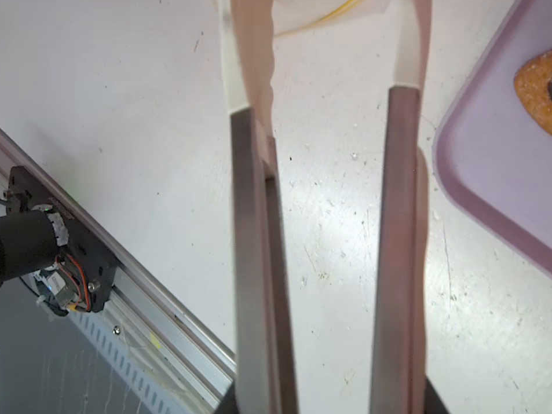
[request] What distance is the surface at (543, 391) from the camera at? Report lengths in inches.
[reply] It's roughly 8.6 inches from the lens.
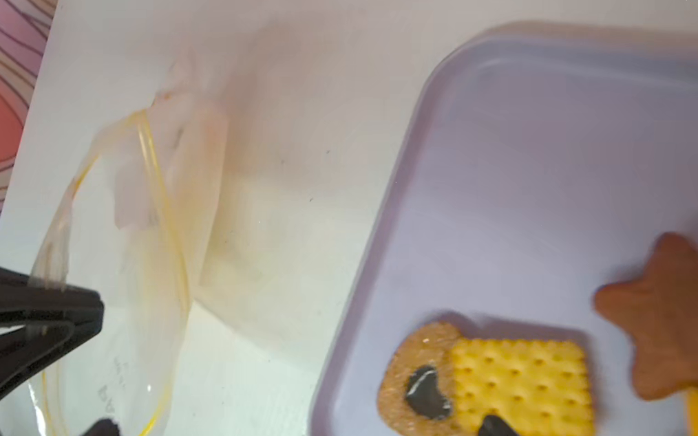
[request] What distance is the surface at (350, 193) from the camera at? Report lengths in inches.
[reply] It's roughly 10.7 inches from the lens.
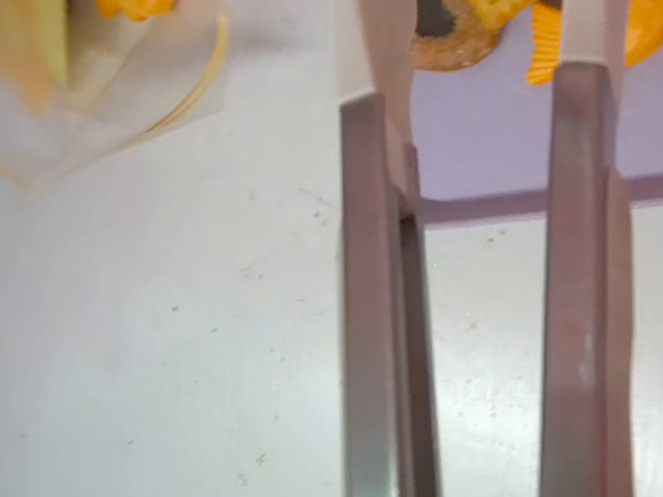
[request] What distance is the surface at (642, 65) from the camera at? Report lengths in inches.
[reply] It's roughly 9.1 inches from the lens.
